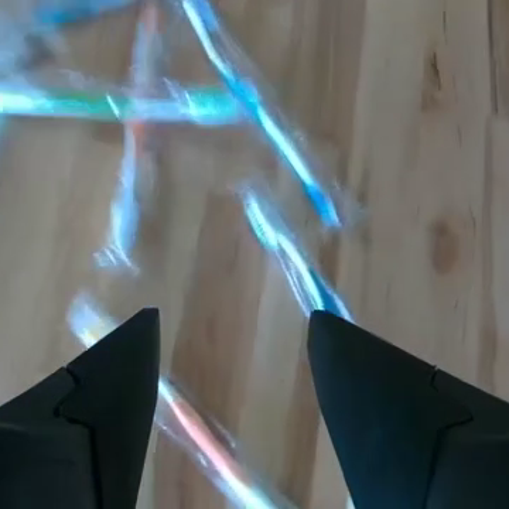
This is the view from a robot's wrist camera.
Q1. So how far away from us is the wrapped brushes at pixel [260, 232] in this picture?
Options: 28.7 inches | 11.3 inches | 7.1 inches | 18.0 inches
A1. 11.3 inches

Q2. right shift needed to reach the wrapped brushes at pixel [260, 232]?
Options: Yes | No
A2. Yes

